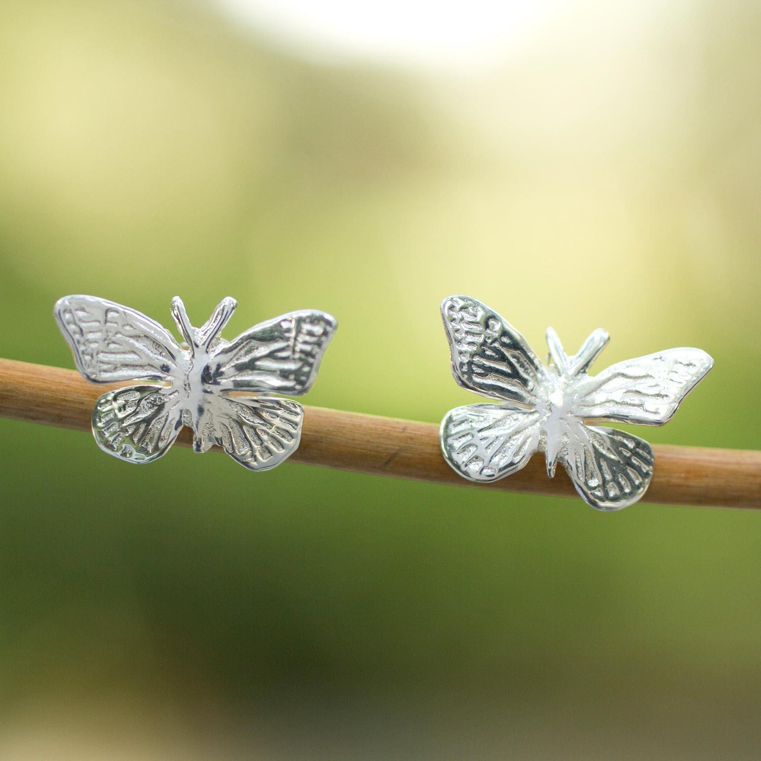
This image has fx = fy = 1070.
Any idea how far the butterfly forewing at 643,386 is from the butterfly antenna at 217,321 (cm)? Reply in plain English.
As the crow flies, the butterfly forewing at 643,386 to the butterfly antenna at 217,321 is 2.3 centimetres.
